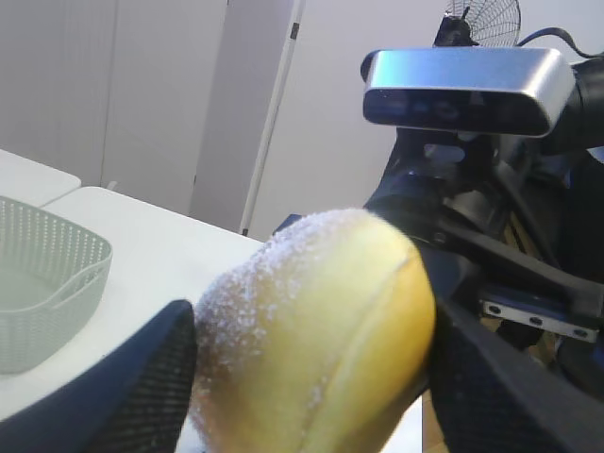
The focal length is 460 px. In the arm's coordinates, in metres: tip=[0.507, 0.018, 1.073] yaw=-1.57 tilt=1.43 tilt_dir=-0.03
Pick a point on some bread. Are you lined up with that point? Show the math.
Bread: pixel (322, 331)
Where the gripper would land if it went straight down: (311, 333)
Error right in the image ≈ -0.004 m
Error up in the image ≈ -0.020 m
Image right, in the arm's axes = (cos(yaw), sin(yaw)) = (cos(-1.57), sin(-1.57)) = (0.001, -1.000)
Image up, in the arm's axes = (-sin(yaw), cos(yaw)) = (1.000, 0.001)
Move = error right × image right + error up × image up = -0.004 × (0.001, -1.000) + (-0.020) × (1.000, 0.001) = (-0.020, 0.004) m
New position = tip + move = (0.507, 0.018) + (-0.020, 0.004) = (0.487, 0.022) m
Distance to move = √((-0.020)² + 0.004²) = 0.02040 m
Lined up (within 0.02 m)? 0.02040 ≥ 0.02, so no
